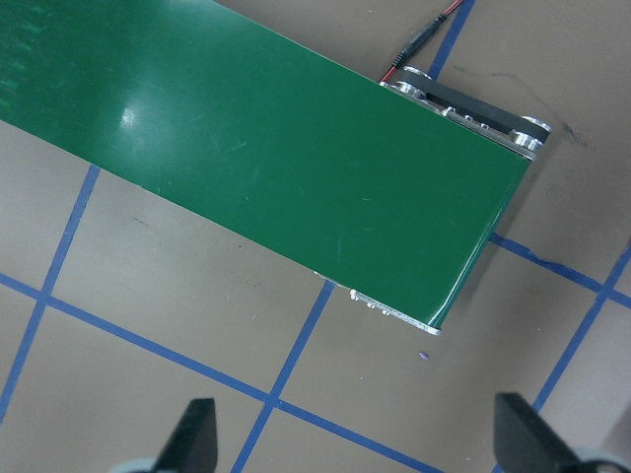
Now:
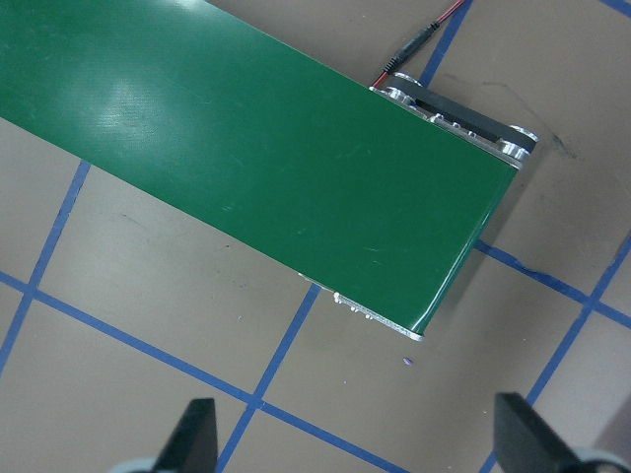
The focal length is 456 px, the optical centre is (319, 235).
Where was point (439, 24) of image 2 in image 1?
[446, 16]
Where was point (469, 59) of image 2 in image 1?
[477, 50]
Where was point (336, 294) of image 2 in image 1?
[353, 291]
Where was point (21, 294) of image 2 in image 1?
[34, 301]
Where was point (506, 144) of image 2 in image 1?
[519, 135]
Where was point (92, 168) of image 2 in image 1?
[101, 172]
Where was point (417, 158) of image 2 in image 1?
[430, 152]
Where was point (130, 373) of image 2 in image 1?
[146, 376]
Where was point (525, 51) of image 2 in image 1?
[533, 41]
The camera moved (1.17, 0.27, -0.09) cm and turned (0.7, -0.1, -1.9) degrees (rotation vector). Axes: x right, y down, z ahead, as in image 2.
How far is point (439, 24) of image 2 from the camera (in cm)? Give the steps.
In image 1: (446, 16)
Lens distortion: small
Without the rotation = (446, 16) rotated by (-0.7, 0.1, 1.9) degrees = (453, 27)
Parallax in x = 453 - 439 = 14 px
Pixels from centre = 453 - 319 = 134 px
Depth = (focal length * move right - pixels from centre * move ahead) / parallax = (456 * 1.17 - 134 * (-0.09)) / 14 = (533.52 - (-12.06)) / 14 = 545.58 / 14 = 39.0 cm
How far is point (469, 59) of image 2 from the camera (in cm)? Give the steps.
In image 1: (477, 50)
Lens distortion: small
Without the rotation = (477, 50) rotated by (-0.7, 0.1, 1.9) degrees = (483, 62)
Parallax in x = 483 - 469 = 14 px
Pixels from centre = 483 - 319 = 164 px
Depth = (focal length * move right - pixels from centre * move ahead) / parallax = (456 * 1.17 - 164 * (-0.09)) / 14 = (533.52 - (-14.76)) / 14 = 548.28 / 14 = 39.2 cm
